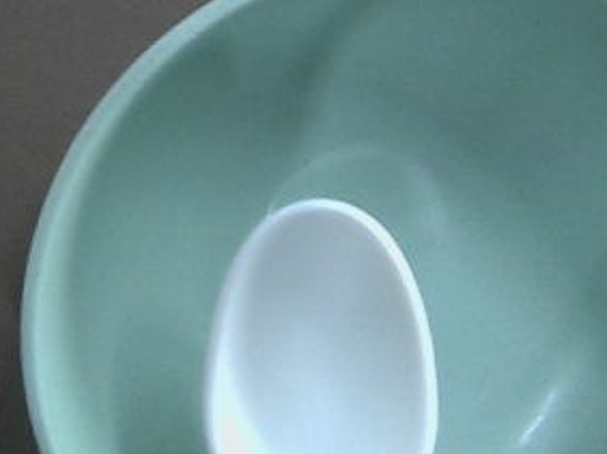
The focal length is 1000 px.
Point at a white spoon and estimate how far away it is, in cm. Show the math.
Position in the image: (321, 405)
Edges: (207, 418), (435, 418)
Size in the image = 435 - 207 = 228 px
True size: about 3.5 cm
Distance from the camera = focal length * true size / size in the image = 1000 * 3.5 / 228 = 15.4 cm
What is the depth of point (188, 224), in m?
0.20
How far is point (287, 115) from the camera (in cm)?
20.5
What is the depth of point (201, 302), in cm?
21.1
